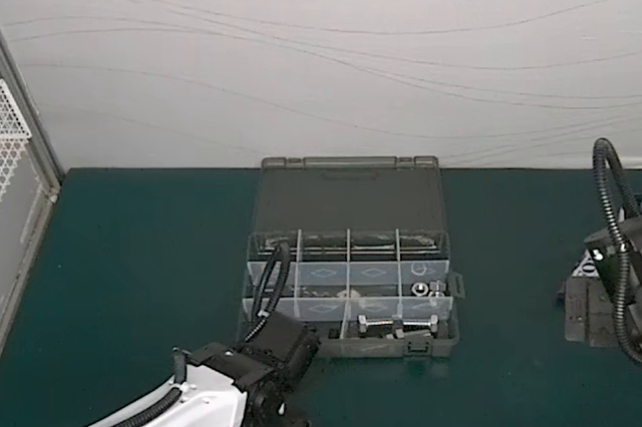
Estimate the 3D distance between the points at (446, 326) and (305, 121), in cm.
41.5
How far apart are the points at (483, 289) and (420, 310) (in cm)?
9.4
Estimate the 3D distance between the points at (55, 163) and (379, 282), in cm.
60.9
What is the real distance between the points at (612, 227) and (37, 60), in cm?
91.0
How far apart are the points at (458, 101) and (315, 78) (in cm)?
23.4
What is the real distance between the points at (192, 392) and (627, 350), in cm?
35.1
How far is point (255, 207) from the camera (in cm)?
116.8
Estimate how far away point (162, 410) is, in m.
0.550
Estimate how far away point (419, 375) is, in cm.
102.3
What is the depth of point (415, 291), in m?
1.079
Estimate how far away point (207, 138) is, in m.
1.225
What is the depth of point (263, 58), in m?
1.102
